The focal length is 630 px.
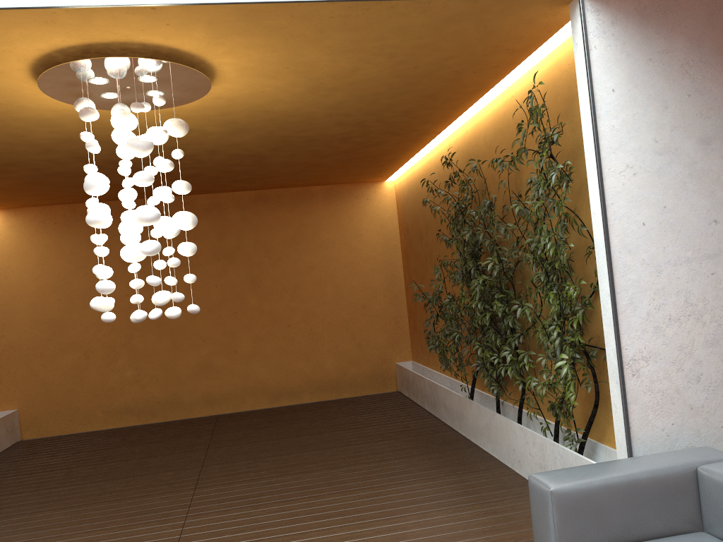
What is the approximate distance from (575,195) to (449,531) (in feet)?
7.43

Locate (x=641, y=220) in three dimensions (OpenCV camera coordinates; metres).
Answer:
(1.49, -0.27, 3.34)

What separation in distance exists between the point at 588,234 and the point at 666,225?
62 centimetres

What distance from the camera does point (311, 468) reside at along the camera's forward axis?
5.46 m

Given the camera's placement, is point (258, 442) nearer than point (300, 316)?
Yes

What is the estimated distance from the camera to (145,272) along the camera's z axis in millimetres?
8391

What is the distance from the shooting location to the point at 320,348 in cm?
873

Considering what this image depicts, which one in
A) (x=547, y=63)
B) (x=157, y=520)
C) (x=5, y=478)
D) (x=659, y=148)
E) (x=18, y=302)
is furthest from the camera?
(x=18, y=302)

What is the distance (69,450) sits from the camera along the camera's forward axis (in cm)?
713

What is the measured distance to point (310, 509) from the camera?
14.7ft

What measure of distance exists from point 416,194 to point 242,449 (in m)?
3.70

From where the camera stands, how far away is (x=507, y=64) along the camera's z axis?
172 inches

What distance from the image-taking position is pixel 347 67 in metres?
4.10

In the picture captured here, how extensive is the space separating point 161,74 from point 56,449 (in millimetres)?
5340

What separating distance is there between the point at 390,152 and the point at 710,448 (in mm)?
4784

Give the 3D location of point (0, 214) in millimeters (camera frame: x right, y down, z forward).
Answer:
(-4681, -728, 8116)

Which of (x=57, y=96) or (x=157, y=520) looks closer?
(x=57, y=96)

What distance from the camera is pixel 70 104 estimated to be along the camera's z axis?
13.3 ft

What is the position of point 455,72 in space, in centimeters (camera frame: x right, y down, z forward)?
(67, -140, 443)

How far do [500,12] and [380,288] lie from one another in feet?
18.7

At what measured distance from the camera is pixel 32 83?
12.6 feet

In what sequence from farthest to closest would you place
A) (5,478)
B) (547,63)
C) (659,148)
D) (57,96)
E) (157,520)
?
(5,478)
(157,520)
(547,63)
(57,96)
(659,148)
